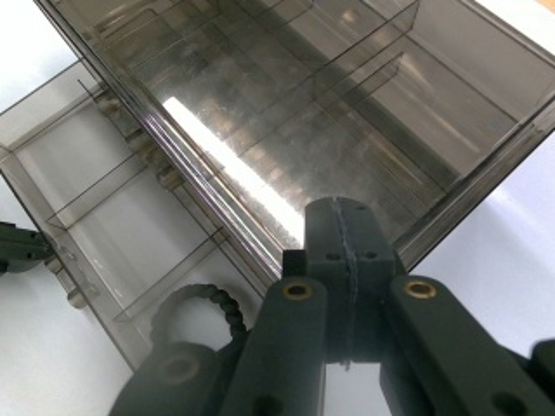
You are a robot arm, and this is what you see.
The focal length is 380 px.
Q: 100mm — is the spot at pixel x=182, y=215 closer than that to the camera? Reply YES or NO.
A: NO.
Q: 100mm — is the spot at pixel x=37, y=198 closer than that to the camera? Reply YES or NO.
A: NO.
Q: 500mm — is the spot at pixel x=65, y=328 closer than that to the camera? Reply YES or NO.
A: YES.
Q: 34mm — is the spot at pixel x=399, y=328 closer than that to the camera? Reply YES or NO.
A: NO.
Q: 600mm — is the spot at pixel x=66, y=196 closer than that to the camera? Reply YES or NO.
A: YES.
